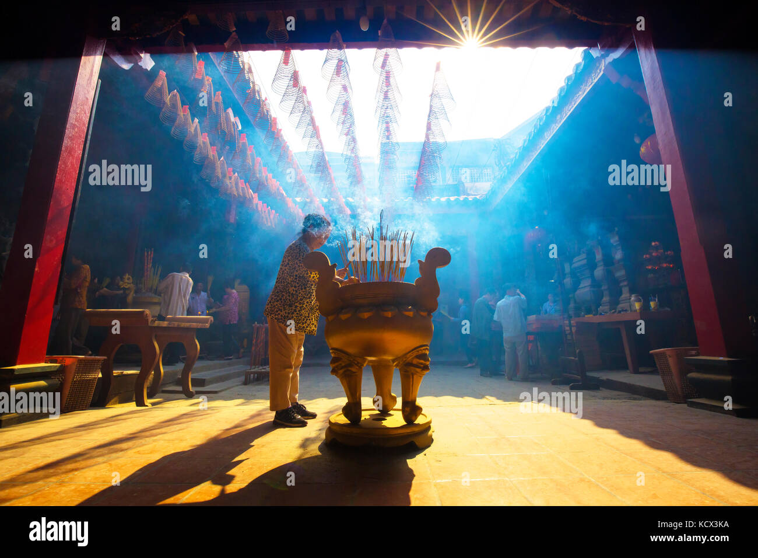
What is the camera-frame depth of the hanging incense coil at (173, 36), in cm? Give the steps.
Edges: (175, 24), (175, 50)
Real span across the line of sight ≈ 30.4 cm
Span in pixels = 50 − 24 = 26 px
Focal length ≈ 330 px
Depth = focal length × real span ÷ span in pixels = 330 × 30.4 ÷ 26 = 385.8 cm
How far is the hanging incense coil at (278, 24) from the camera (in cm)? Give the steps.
Edges: (277, 10), (277, 42)
Real span across the line of sight ≈ 36.5 cm
Span in pixels = 42 − 10 = 32 px
Depth = focal length × real span ÷ span in pixels = 330 × 36.5 ÷ 32 = 376.4 cm
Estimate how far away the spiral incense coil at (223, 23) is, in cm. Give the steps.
Edges: (208, 16), (234, 17)
Real span across the line of sight ≈ 29.3 cm
Span in pixels = √((234 − 208)² + (17 − 16)²) = 26 px
Depth = focal length × real span ÷ span in pixels = 330 × 29.3 ÷ 26 = 371.9 cm
